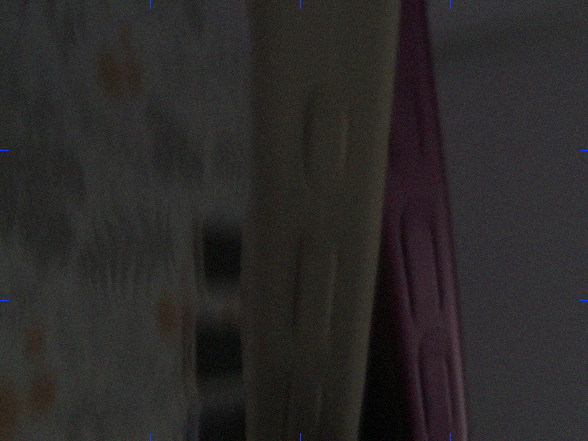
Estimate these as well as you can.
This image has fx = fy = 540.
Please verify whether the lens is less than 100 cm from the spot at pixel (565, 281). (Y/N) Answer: Y
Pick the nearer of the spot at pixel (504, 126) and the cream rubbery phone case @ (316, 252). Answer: the cream rubbery phone case @ (316, 252)
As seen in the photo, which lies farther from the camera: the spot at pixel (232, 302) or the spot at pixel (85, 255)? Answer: the spot at pixel (232, 302)
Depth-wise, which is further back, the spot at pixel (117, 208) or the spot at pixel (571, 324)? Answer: the spot at pixel (571, 324)
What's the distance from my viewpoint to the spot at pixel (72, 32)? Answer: 44.6 cm
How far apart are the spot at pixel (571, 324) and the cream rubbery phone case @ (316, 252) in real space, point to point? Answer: 79.4 cm
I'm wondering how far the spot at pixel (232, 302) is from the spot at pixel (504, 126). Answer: 46.8 cm
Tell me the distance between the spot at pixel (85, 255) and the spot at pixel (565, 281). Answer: 62.9 cm
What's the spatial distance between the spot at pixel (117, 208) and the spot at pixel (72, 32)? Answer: 15.2 cm
